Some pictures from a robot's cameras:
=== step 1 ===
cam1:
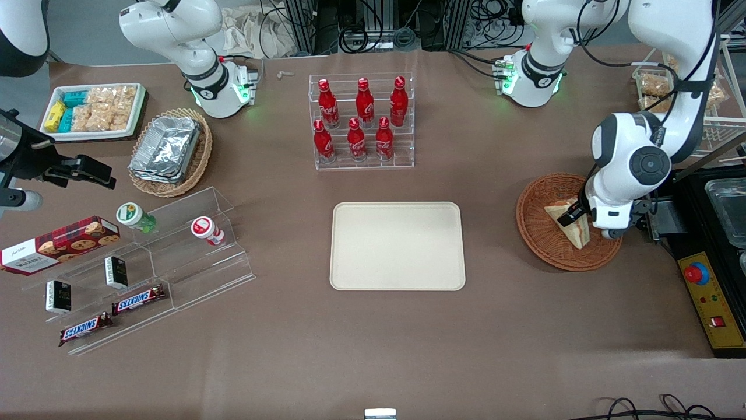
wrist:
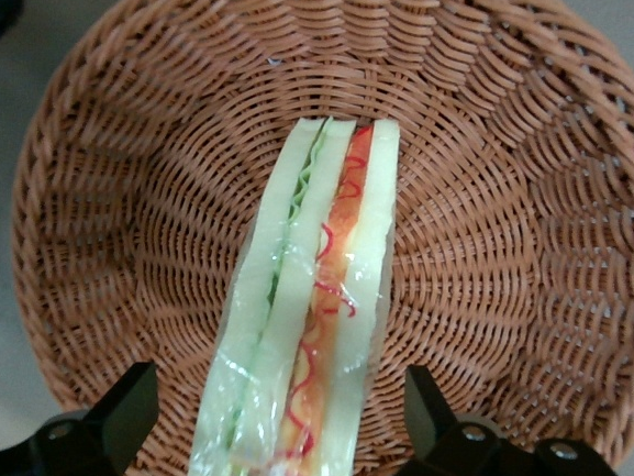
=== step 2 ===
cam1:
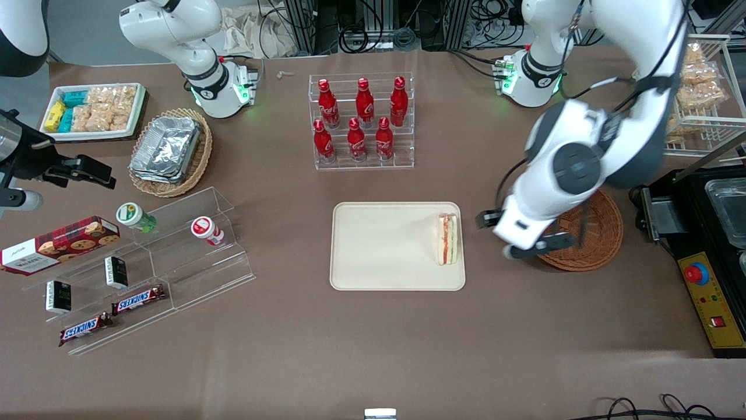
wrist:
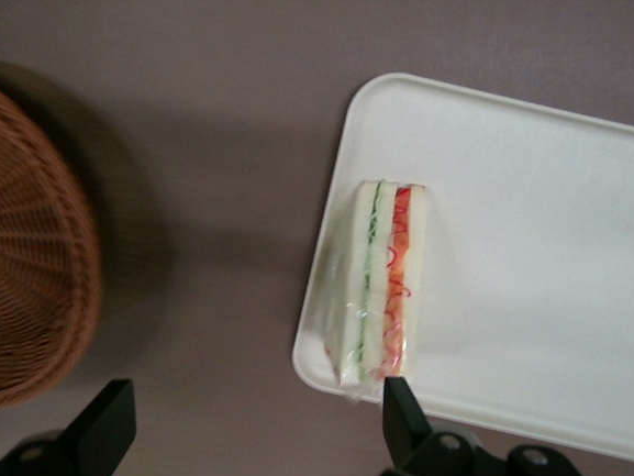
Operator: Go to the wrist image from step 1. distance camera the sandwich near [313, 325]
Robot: 147 mm
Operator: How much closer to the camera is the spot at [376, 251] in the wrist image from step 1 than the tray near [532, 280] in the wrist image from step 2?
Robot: 177 mm
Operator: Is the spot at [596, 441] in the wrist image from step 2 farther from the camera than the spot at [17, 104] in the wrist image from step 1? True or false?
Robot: True
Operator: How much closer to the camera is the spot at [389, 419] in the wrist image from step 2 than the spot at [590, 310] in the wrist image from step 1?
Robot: 49 mm
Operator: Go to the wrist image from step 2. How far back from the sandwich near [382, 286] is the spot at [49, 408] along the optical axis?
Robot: 142 mm
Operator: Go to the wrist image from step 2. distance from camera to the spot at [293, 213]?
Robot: 337 mm
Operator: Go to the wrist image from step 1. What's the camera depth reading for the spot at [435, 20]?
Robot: 167 mm
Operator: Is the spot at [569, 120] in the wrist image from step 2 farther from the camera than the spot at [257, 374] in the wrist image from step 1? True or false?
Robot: True
